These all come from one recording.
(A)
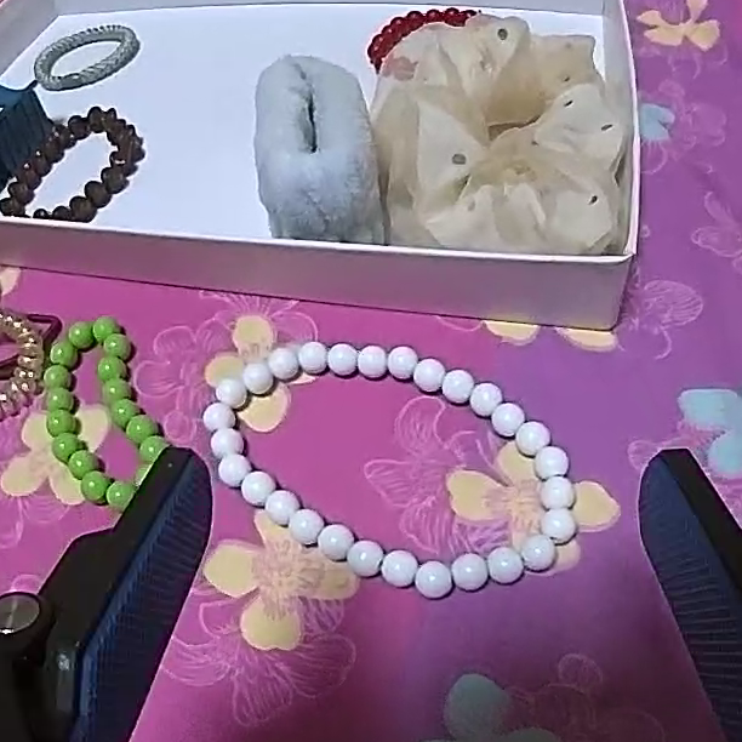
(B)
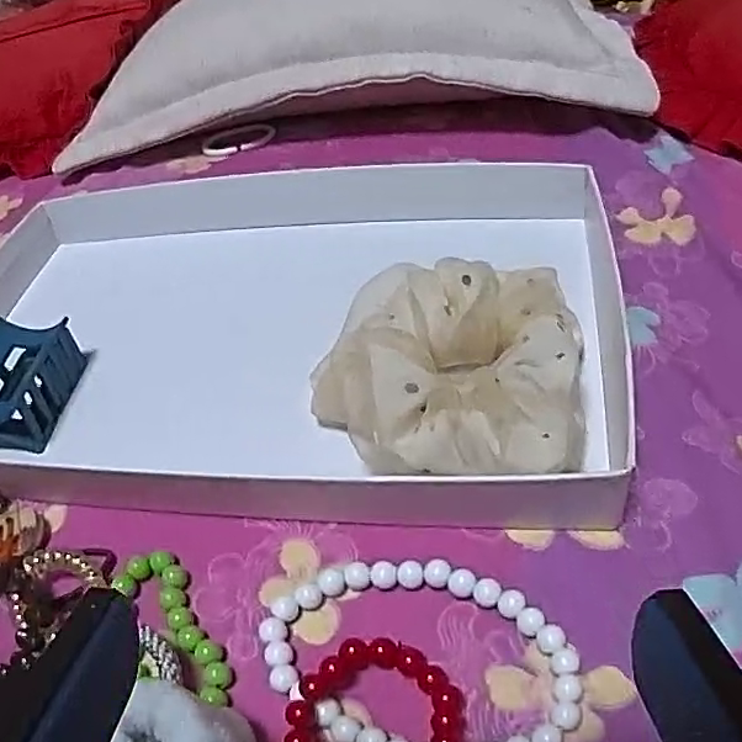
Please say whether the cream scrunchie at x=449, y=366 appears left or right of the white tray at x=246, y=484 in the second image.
Right
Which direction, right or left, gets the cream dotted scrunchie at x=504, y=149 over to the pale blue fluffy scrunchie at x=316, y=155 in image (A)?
Left
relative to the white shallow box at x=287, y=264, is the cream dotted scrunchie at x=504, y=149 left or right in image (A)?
Right
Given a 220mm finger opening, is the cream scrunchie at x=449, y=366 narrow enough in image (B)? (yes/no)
Yes
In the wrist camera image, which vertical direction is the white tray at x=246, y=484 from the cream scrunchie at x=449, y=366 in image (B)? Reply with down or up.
Down
